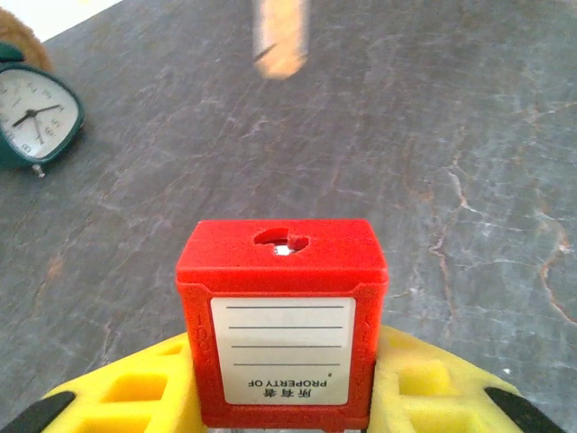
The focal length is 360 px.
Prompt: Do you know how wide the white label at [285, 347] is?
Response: 1.0 inches

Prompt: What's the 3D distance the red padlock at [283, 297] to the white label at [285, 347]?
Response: 0.5 inches

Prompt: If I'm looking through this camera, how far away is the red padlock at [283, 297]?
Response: 2.6 inches

